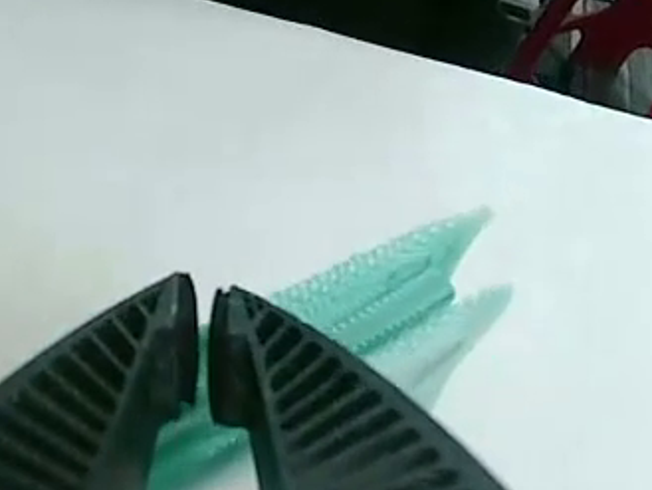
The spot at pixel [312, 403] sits 10.9 centimeters from the camera.
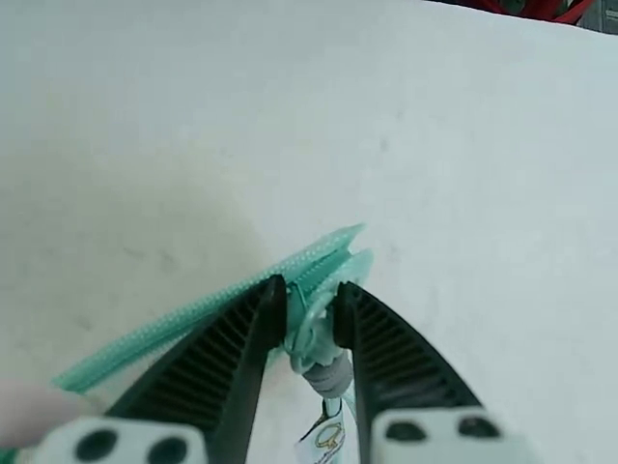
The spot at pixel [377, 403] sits 8.7 centimeters from the camera.
